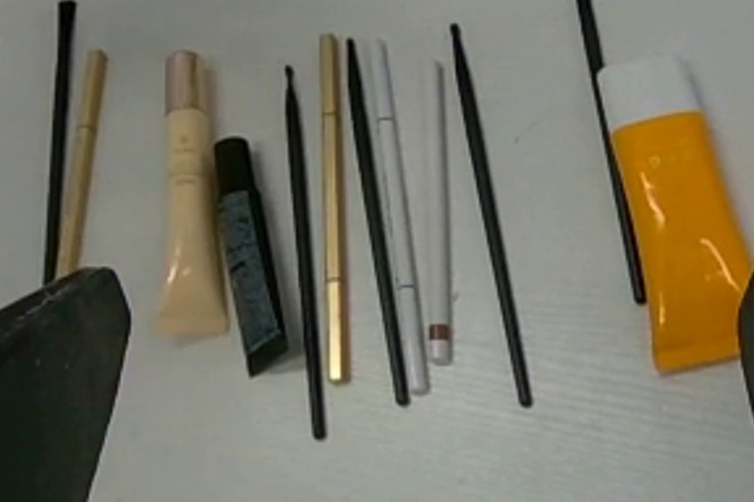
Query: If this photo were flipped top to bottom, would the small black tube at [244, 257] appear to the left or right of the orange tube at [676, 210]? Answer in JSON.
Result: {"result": "left"}
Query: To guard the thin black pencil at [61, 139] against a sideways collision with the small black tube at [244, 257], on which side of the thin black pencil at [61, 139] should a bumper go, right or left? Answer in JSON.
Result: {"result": "right"}
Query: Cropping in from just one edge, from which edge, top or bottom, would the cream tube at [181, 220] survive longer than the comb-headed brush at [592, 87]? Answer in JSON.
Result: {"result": "top"}
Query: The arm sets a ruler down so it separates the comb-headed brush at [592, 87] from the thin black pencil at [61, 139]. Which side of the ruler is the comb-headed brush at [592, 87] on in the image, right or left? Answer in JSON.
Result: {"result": "right"}
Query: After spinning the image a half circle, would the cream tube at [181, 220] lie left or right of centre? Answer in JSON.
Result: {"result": "right"}
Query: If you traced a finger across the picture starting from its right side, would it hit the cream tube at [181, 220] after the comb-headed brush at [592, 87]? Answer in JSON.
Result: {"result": "yes"}
